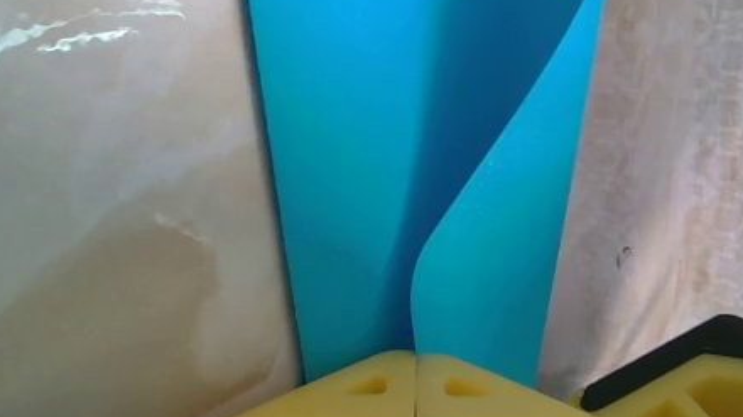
Prompt: Is 4.9 inches more than the distance from the fingertips to the thin teal-blue paper sheet at <428, 29>? Write 1 for yes and 0 for no.
Response: 1

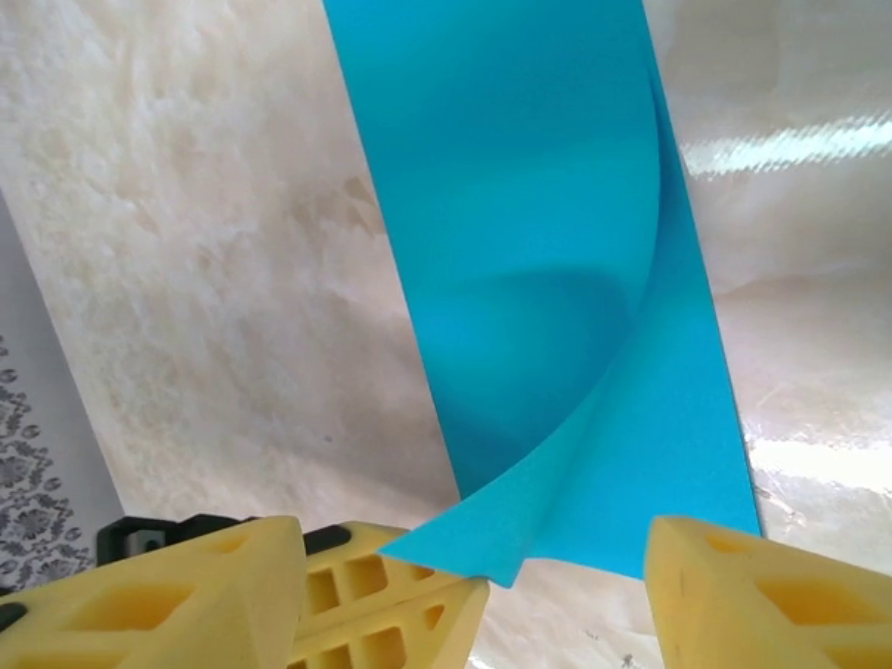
Prompt: Is 2 inches more than the distance from the fingertips to the teal paper at <504, 80>? Write 1 for yes and 0 for no.
Response: 0

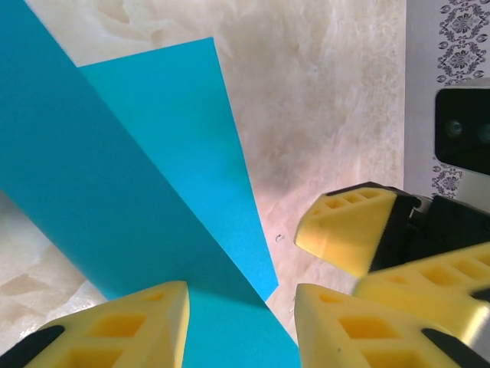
Prompt: Is 1.2 inches more than the distance from the fingertips to the teal paper at <75, 172>? Write 1 for yes and 0 for no.
Response: 0

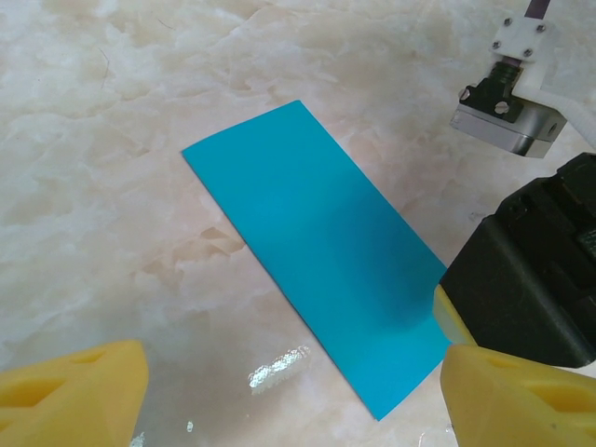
Prompt: Is 12 inches more than the distance from the fingertips to the teal paper at <358, 275>? Write 1 for yes and 0 for no.
Response: 1

